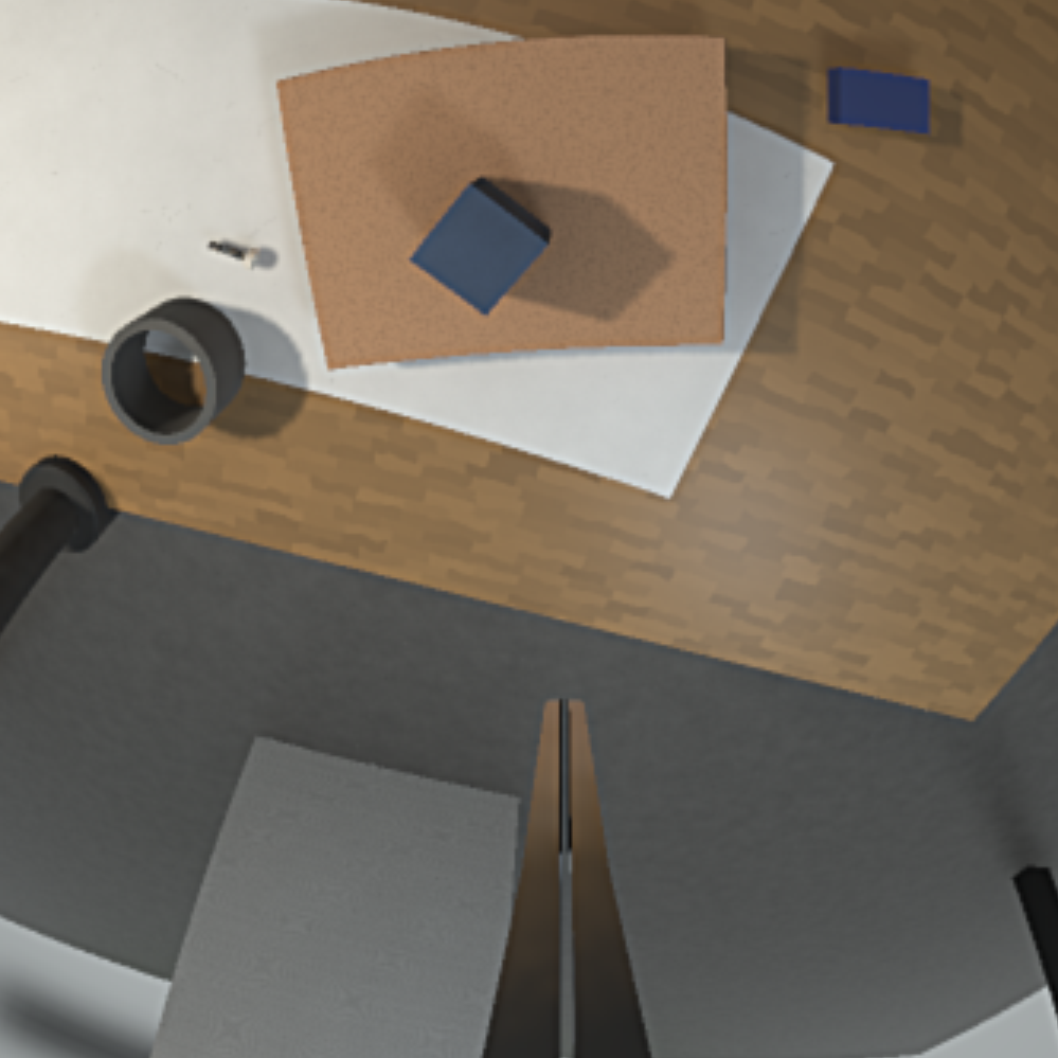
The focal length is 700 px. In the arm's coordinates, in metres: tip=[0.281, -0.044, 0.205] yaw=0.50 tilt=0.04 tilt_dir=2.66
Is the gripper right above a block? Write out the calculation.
Block: pixel (878, 100)
Where the gripper would land: (572, 322)
Gap right in the picture ≈ 0.174 m
Gap up in the picture ≈ 0.149 m
Picture right, in the arm's axes = (cos(yaw), sin(yaw)) = (cos(0.50), sin(0.50)) = (0.878, 0.479)
Picture up, in the arm's axes = (-sin(yaw), cos(yaw)) = (-0.479, 0.878)
Move = gap right × picture right + gap up × picture up = 0.174 × (0.878, 0.479) + 0.149 × (-0.479, 0.878) = (0.081, 0.214) m
Goal = tip + move = (0.281, -0.044) + (0.081, 0.214) = (0.362, 0.170) m
Length of the move = √(0.081² + 0.214²) = 0.229 m
Lined up (within 0.02 m)? 0.229 ≥ 0.02, so no
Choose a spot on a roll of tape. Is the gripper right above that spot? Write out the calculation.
Roll of tape: pixel (144, 392)
Where the gripper would land: (572, 322)
Gap right in the picture ≈ -0.306 m
Gap up in the picture ≈ -0.034 m
Picture right, in the arm's axes = (cos(yaw), sin(yaw)) = (cos(0.50), sin(0.50)) = (0.878, 0.479)
Picture up, in the arm's axes = (-sin(yaw), cos(yaw)) = (-0.479, 0.878)
Move = gap right × picture right + gap up × picture up = -0.306 × (0.878, 0.479) + (-0.034) × (-0.479, 0.878) = (-0.252, -0.176) m
Goal = tip + move = (0.281, -0.044) + (-0.252, -0.176) = (0.029, -0.220) m
Length of the move = √((-0.252)² + (-0.176)²) = 0.307 m
Lined up (within 0.02 m)? 0.307 ≥ 0.02, so no
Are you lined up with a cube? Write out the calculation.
Cube: pixel (481, 246)
Where the gripper would land: (572, 322)
Gap right in the picture ≈ -0.044 m
Gap up in the picture ≈ 0.055 m
Picture right, in the arm's axes = (cos(yaw), sin(yaw)) = (cos(0.50), sin(0.50)) = (0.878, 0.479)
Picture up, in the arm's axes = (-sin(yaw), cos(yaw)) = (-0.479, 0.878)
Move = gap right × picture right + gap up × picture up = -0.044 × (0.878, 0.479) + 0.055 × (-0.479, 0.878) = (-0.065, 0.027) m
Goal = tip + move = (0.281, -0.044) + (-0.065, 0.027) = (0.216, -0.017) m
Length of the move = √((-0.065)² + 0.027²) = 0.070 m
Lined up (within 0.02 m)? 0.070 ≥ 0.02, so no
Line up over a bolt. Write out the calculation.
Bolt: pixel (243, 255)
Where the gripper would land: (572, 322)
Gap right in the picture ≈ -0.209 m
Gap up in the picture ≈ 0.051 m
Picture right, in the arm's axes = (cos(yaw), sin(yaw)) = (cos(0.50), sin(0.50)) = (0.878, 0.479)
Picture up, in the arm's axes = (-sin(yaw), cos(yaw)) = (-0.479, 0.878)
Move = gap right × picture right + gap up × picture up = -0.209 × (0.878, 0.479) + 0.051 × (-0.479, 0.878) = (-0.208, -0.055) m
Goal = tip + move = (0.281, -0.044) + (-0.208, -0.055) = (0.073, -0.099) m
Length of the move = √((-0.208)² + (-0.055)²) = 0.215 m
Lined up already (within 0.02 m)? 0.215 ≥ 0.02, so no
